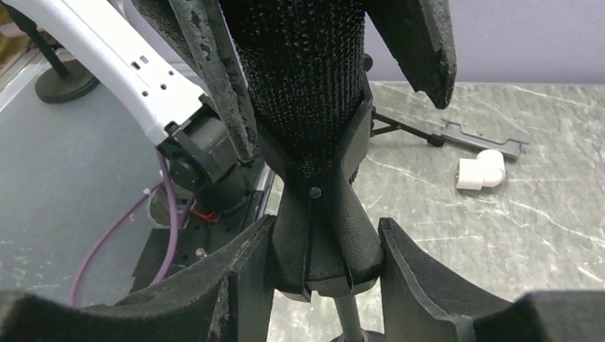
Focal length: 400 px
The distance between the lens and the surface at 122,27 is 39.7 centimeters.
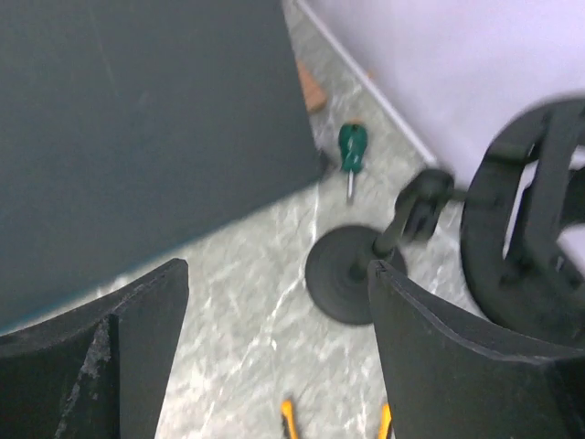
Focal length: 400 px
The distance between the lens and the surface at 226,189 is 40.6 centimeters.
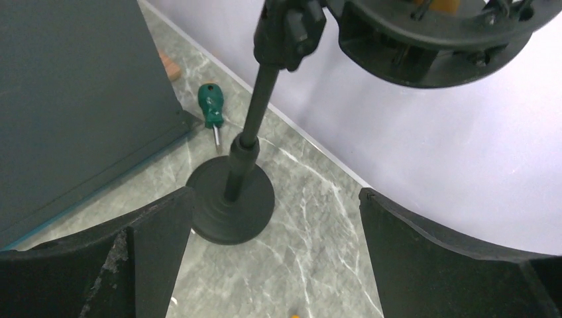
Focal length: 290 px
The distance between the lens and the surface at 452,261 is 6.4 centimeters.
